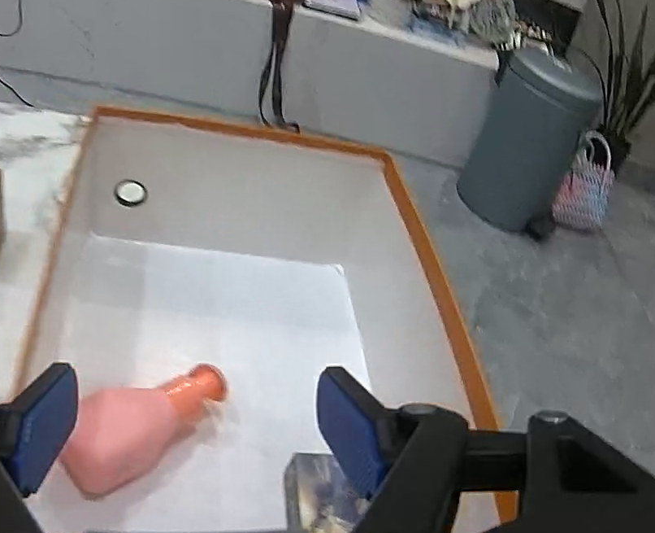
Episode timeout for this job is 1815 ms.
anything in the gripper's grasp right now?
No, it looks empty
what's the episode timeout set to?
1815 ms
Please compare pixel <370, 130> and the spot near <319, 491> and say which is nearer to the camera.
the spot near <319, 491>
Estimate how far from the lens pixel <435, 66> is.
1.43 m
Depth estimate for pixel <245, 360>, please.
0.40 m
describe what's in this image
A gripper with blue pads is over a white tray with an orange-brown rim holding a pink bottle-like object and a clear block, with a grey bin, a woven bag and a plant on the grey floor behind.
